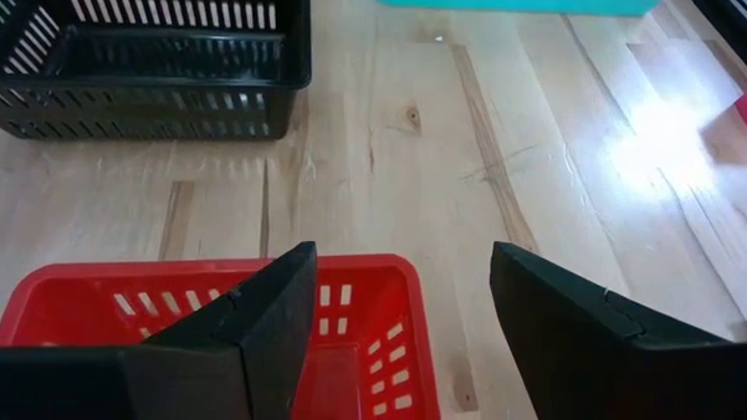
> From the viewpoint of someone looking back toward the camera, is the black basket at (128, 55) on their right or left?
right
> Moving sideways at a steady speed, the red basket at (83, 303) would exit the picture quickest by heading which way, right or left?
left
